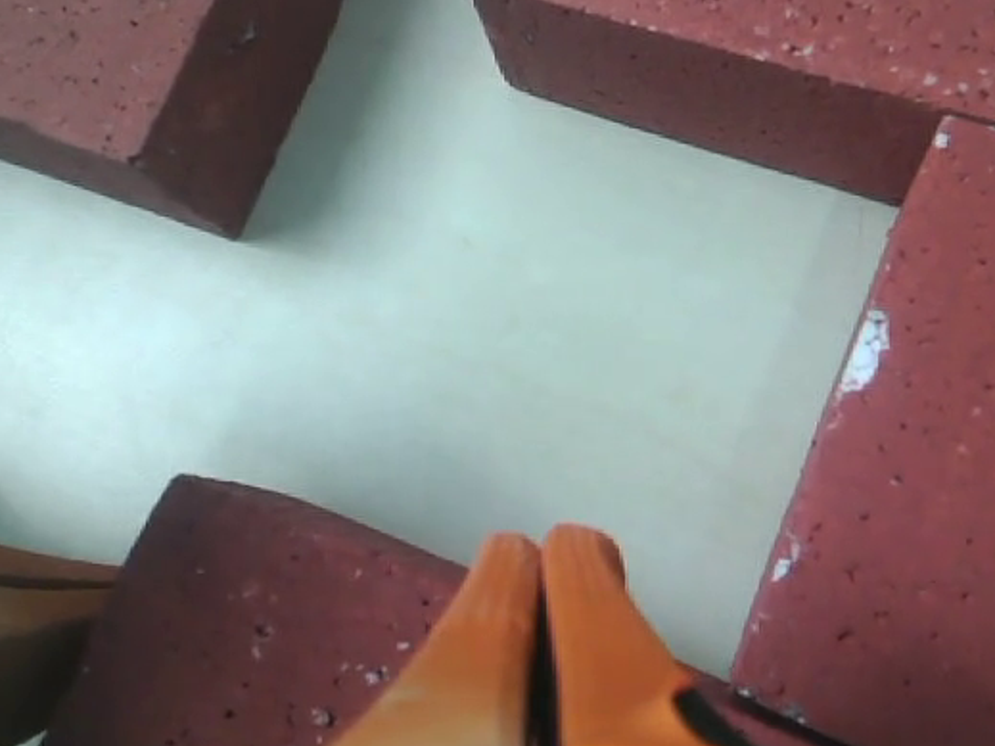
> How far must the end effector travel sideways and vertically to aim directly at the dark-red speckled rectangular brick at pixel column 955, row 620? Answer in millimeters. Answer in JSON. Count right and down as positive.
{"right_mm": 72, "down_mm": 30}
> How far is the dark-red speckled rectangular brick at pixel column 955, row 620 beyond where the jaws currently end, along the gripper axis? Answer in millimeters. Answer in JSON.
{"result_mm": 36}
